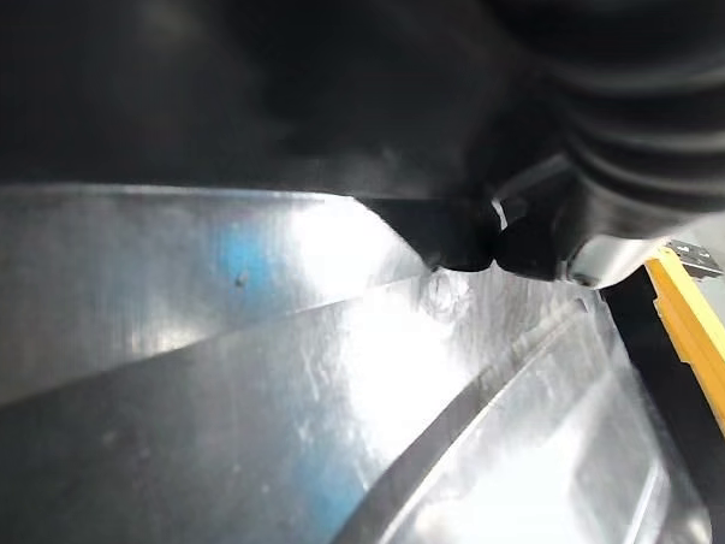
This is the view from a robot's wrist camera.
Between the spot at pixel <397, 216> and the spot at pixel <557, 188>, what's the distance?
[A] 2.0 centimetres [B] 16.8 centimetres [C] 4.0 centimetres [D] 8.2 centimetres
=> [C]
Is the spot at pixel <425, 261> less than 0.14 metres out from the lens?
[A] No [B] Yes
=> [B]
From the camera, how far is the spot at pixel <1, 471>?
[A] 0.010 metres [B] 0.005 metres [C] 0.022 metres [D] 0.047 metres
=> [D]
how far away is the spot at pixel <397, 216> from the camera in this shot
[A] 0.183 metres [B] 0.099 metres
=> [B]
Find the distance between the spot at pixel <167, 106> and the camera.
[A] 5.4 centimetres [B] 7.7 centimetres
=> [A]
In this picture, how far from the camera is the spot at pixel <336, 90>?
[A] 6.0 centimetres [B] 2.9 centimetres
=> [A]
